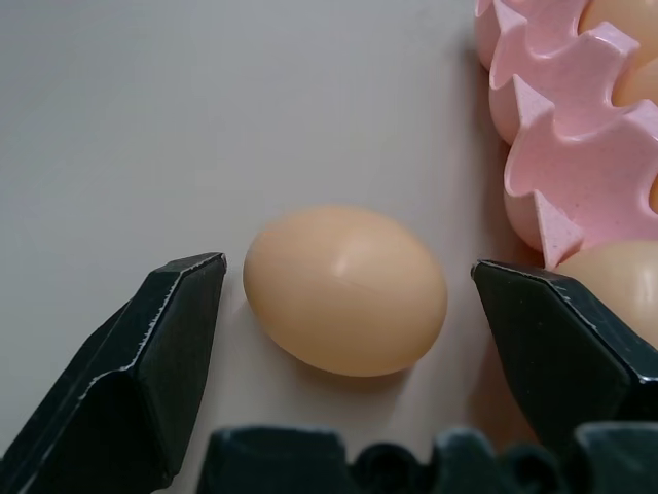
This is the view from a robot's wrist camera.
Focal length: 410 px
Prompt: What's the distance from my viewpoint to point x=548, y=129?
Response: ~126 mm.

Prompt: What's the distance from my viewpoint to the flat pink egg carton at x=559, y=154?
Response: ~132 mm.

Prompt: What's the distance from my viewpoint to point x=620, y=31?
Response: ~154 mm.

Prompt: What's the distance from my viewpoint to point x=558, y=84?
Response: ~155 mm.

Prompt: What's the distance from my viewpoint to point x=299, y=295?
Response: ~87 mm.

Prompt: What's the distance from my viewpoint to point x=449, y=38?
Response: ~193 mm.

